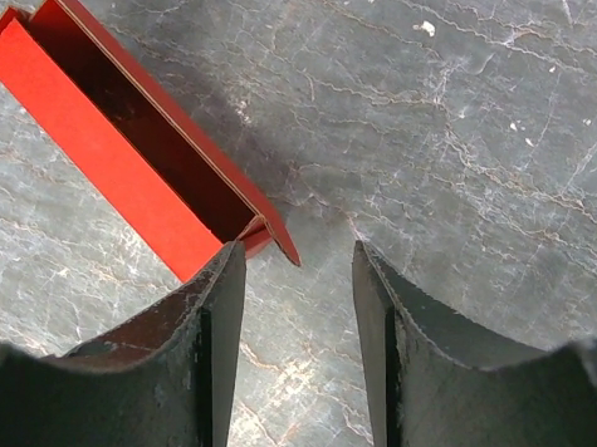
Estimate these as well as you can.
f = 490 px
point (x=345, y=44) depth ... 0.244m.
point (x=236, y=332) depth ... 0.127m.
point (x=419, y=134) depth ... 0.243m.
